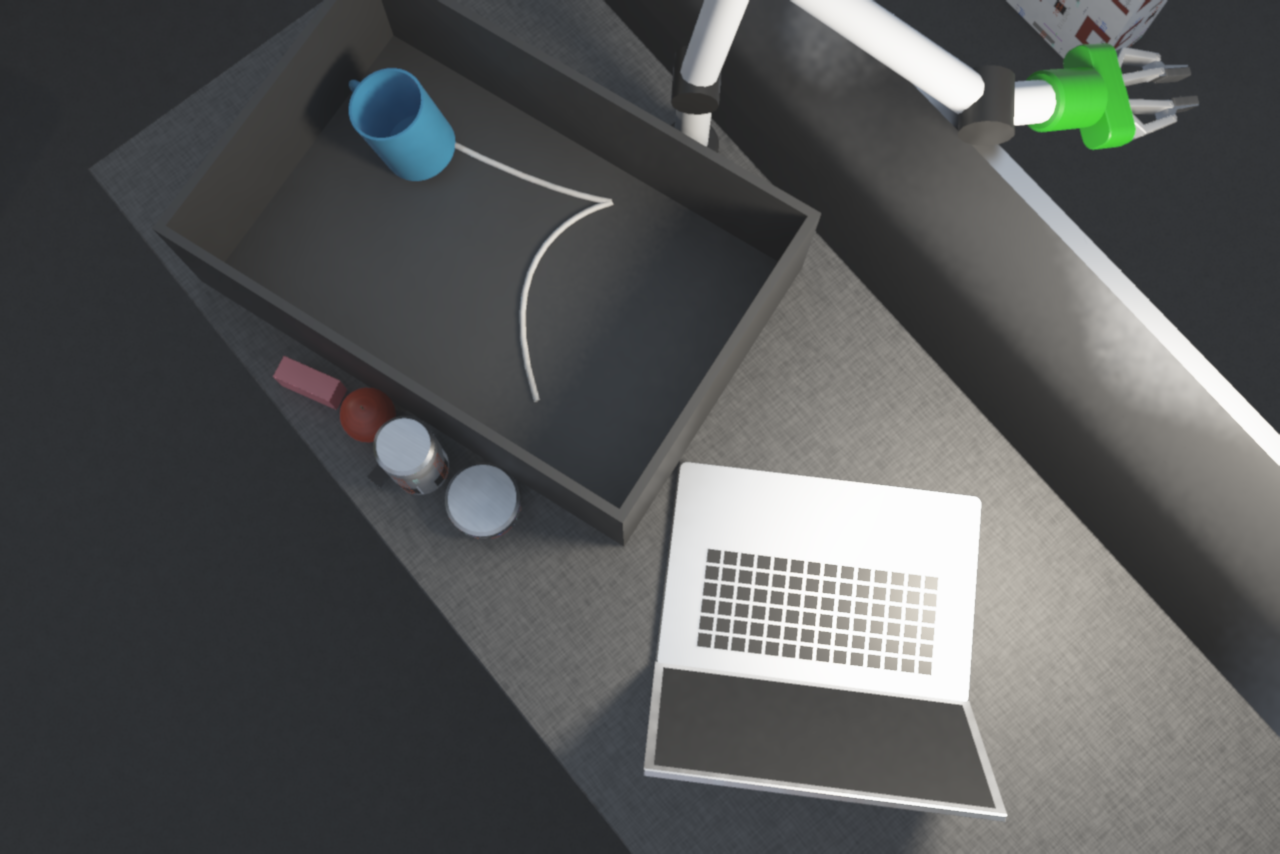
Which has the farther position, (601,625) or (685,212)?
(685,212)

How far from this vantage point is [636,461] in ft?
5.12

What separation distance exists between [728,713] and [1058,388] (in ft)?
1.68

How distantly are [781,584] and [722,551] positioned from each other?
76 millimetres

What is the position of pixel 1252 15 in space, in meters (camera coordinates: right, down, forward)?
(1.180, -0.792, 2.592)

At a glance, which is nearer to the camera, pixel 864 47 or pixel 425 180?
pixel 864 47

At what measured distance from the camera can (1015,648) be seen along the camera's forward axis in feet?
4.97

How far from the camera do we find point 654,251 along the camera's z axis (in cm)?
162.0

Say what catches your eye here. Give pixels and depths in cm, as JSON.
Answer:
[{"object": "mug", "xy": [392, 114], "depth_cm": 163.0}, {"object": "laptop", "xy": [820, 642], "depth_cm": 150.4}]

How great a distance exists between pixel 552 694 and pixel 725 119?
2.574ft

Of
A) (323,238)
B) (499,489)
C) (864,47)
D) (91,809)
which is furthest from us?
(91,809)

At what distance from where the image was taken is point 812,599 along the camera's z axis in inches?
59.64

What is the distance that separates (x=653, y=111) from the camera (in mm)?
1666

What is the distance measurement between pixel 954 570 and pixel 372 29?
37.05 inches

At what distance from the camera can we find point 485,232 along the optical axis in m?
1.63

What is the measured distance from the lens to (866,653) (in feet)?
4.93

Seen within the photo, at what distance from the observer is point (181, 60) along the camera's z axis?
2.56 metres

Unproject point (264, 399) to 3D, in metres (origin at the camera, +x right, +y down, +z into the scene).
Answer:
(-0.673, -0.049, 2.412)
